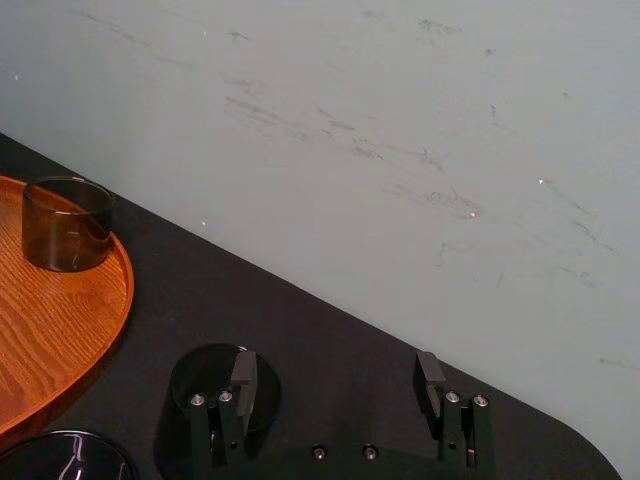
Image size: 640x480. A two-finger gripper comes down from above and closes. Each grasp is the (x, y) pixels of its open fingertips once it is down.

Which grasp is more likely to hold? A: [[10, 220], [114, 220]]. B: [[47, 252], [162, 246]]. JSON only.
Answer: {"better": "A", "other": "slips"}

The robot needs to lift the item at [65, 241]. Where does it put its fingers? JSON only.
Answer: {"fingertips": [[5, 218], [123, 228]]}

